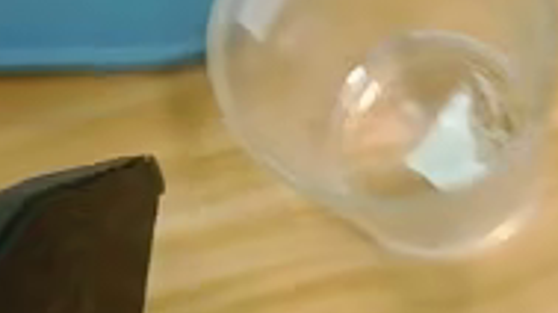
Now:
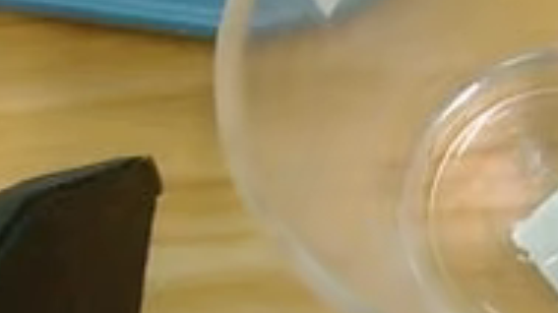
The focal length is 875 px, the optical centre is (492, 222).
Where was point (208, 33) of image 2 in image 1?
[128, 67]
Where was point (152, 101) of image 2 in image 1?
[95, 122]
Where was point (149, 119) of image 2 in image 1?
[110, 136]
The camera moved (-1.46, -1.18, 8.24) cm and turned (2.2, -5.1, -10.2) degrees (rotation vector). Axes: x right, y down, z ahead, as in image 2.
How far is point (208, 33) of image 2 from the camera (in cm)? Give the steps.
In image 1: (128, 67)
Lens distortion: small
With the camera's turn undone = (128, 67) rotated by (-2.2, 5.1, 10.2) degrees = (247, 53)
Parallax in x = 247 - 208 = 39 px
Pixels from centre = 247 - 492 = -245 px
Depth = (focal length · move right - pixels from centre · move ahead) / parallax = (875 · (-1.46) - (-245) · 8.24) / 39 = (-1277.5 - (-2018.8)) / 39 = 741.3 / 39 = 19.0 cm
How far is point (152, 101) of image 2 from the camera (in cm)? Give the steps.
In image 1: (95, 122)
Lens distortion: small
With the camera's turn undone = (95, 122) rotated by (-2.2, 5.1, 10.2) degrees = (207, 99)
Parallax in x = 207 - 152 = 55 px
Pixels from centre = 207 - 492 = -285 px
Depth = (focal length · move right - pixels from centre · move ahead) / parallax = (875 · (-1.46) - (-285) · 8.24) / 55 = (-1277.5 - (-2348.4)) / 55 = 1070.9 / 55 = 19.5 cm
